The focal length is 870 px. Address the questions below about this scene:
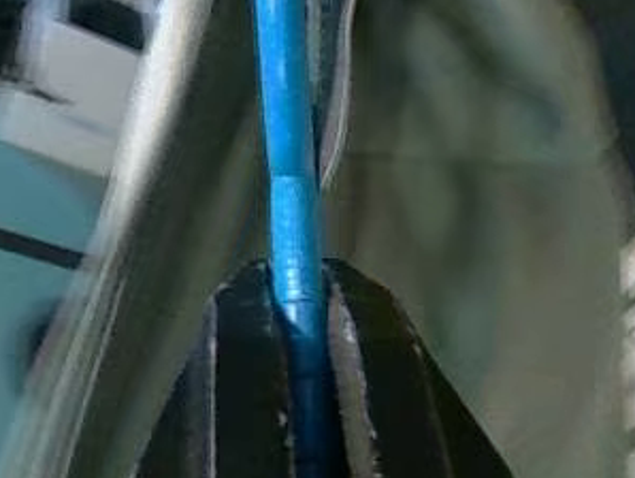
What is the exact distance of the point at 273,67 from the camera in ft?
0.335

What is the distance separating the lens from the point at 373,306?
0.089 meters

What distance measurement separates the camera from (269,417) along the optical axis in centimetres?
7.4

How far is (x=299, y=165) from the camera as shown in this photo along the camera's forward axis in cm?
9.8

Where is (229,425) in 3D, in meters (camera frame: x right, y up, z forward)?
(-0.008, -0.016, 0.073)

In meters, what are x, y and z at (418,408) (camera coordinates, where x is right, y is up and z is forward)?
(0.008, -0.015, 0.077)

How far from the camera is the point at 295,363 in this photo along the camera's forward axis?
8.6 cm

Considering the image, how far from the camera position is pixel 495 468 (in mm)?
74

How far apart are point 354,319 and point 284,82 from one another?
0.104 feet

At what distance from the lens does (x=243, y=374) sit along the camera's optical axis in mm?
78

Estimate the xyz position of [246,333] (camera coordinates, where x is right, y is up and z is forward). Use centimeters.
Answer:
(-0.7, -0.9, 8.3)

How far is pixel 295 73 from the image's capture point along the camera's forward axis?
103 millimetres

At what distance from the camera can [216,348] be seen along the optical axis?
0.081 m
